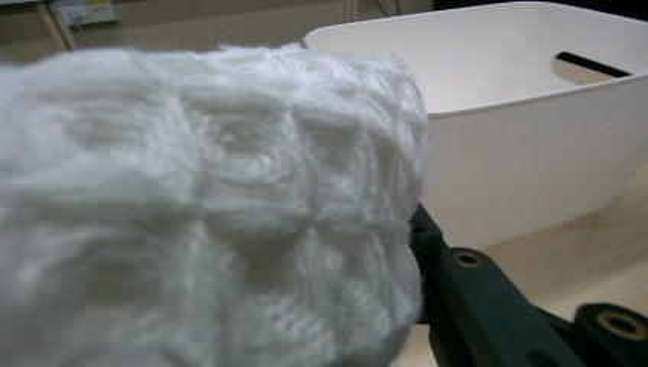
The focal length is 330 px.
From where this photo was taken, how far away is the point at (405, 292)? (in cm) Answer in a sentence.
The point at (405, 292) sits 6.9 cm from the camera.
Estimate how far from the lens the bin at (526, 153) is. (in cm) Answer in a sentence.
The estimated depth of the bin at (526, 153) from the camera is 22.4 cm.
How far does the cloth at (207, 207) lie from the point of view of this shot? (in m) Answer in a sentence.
The estimated depth of the cloth at (207, 207) from the camera is 0.047 m.
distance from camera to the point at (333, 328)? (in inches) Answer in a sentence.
The camera sees the point at (333, 328) at a depth of 2.2 in.
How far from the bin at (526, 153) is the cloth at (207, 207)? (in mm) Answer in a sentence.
Measured in 3D, the distance from the cloth at (207, 207) to the bin at (526, 153) is 236 mm.
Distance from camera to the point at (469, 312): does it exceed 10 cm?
no
